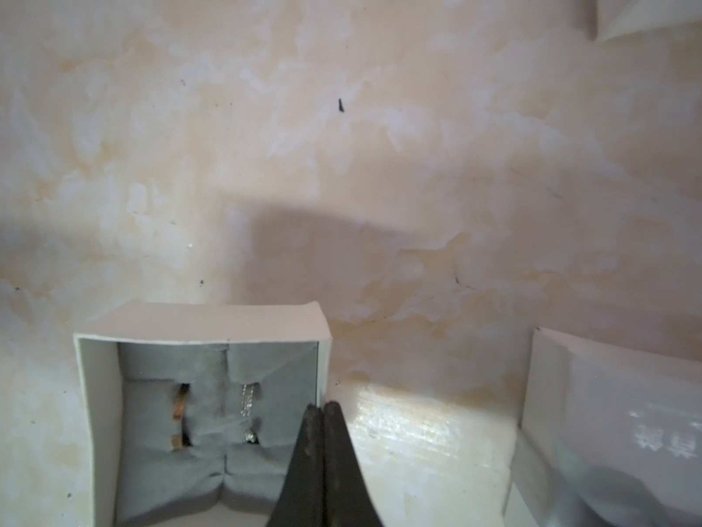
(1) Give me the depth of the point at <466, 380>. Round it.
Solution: Roughly 13 cm from the viewpoint.
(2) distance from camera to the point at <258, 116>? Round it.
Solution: 14 cm or so.
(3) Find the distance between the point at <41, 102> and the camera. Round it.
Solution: Its depth is about 16 cm.
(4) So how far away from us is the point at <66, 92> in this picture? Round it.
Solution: Its depth is about 16 cm.
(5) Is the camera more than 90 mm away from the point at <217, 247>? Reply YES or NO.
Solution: YES
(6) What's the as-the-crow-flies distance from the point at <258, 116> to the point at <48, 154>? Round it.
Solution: ~15 cm
